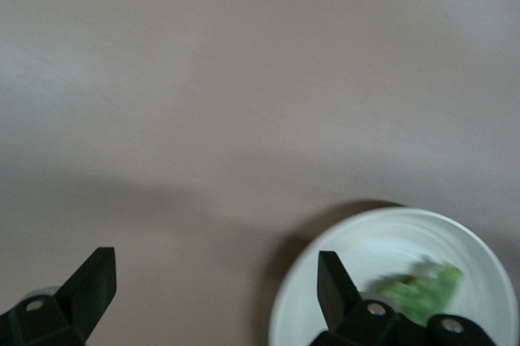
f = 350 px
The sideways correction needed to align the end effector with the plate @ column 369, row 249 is 11.4 cm to the right.
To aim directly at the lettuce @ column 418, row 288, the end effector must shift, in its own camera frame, down.
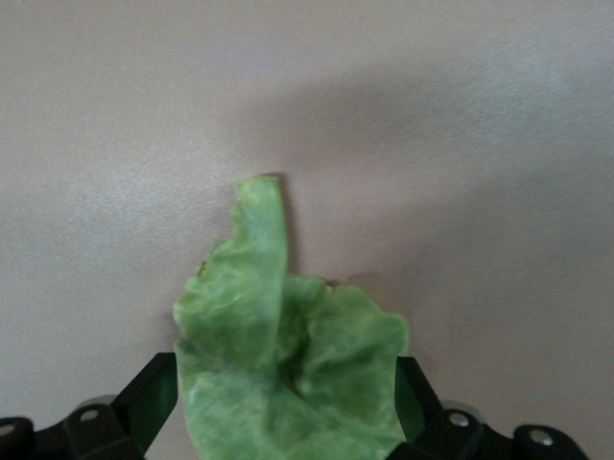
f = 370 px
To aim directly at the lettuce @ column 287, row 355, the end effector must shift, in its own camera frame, up.
